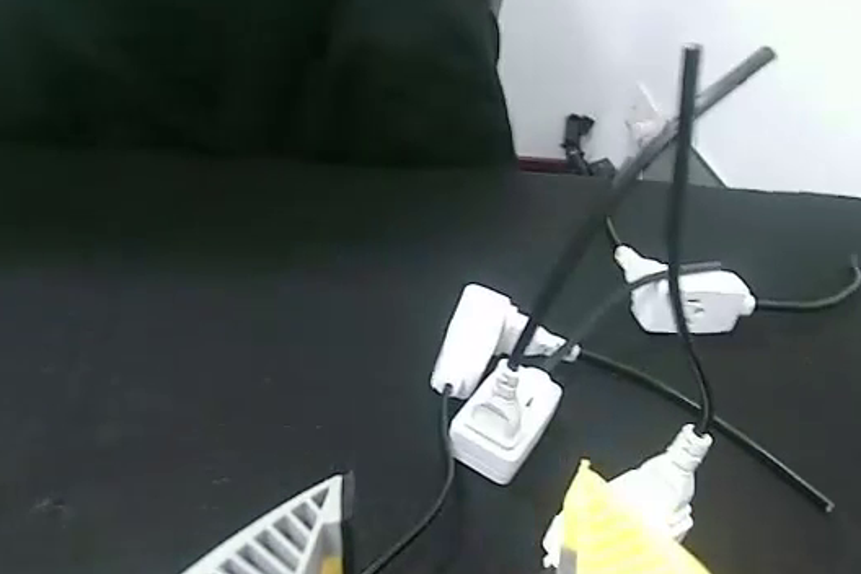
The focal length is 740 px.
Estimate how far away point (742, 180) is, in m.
1.103
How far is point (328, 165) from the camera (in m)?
0.451
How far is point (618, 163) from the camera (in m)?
1.397
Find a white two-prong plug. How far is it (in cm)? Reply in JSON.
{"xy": [503, 419], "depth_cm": 28.0}
